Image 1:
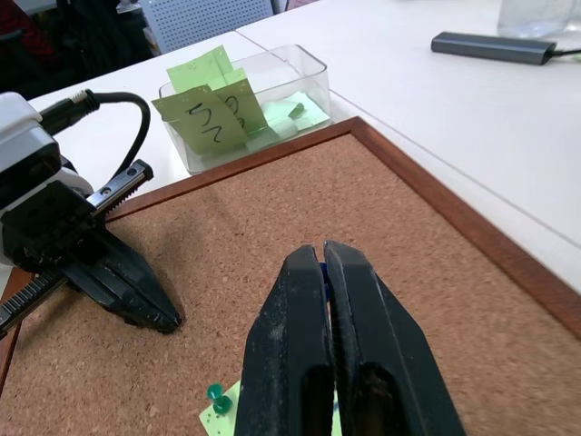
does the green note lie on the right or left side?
Left.

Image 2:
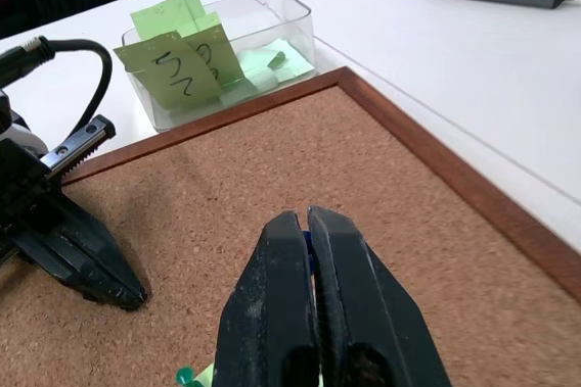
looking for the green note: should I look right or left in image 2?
Left.

